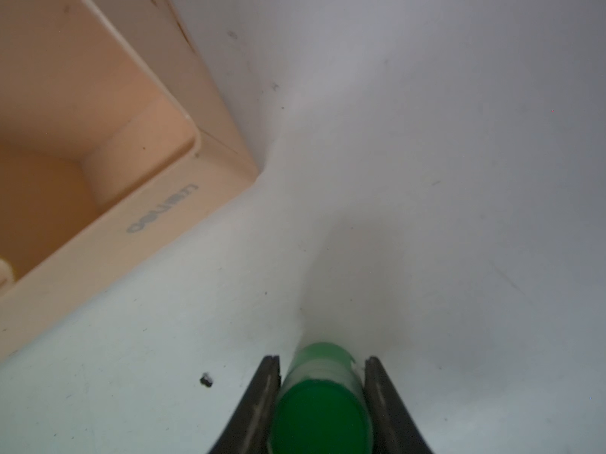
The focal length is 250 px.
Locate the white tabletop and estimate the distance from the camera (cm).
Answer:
[501, 196], 9.7 cm

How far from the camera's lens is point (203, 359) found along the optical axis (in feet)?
0.41

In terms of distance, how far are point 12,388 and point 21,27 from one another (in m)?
0.17

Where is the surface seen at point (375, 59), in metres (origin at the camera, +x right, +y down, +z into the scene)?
(0.032, -0.069, 0.110)

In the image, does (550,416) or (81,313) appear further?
(81,313)

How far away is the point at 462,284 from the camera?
99 millimetres

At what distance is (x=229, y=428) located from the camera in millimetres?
65

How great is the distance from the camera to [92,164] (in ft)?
0.43

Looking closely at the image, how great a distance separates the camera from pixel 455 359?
9.9 cm

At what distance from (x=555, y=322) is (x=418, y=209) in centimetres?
6.3

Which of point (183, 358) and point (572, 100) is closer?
point (572, 100)

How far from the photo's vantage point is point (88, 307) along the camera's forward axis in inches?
5.49

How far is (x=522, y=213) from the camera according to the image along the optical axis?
0.311 feet

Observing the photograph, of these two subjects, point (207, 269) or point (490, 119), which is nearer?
point (490, 119)

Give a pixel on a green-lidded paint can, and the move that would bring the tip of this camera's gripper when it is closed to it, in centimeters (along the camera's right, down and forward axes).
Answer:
(319, 412), offset (-0.1, -0.1, -2.3)

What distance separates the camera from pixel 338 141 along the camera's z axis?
11.2cm

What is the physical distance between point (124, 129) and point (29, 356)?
12.8 cm

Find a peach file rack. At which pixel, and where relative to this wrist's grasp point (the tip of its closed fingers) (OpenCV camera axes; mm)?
(67,129), offset (-107, -89, 19)

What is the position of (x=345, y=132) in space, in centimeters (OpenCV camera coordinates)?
(1.9, -3.9, 11.2)

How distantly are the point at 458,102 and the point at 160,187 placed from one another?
0.12m
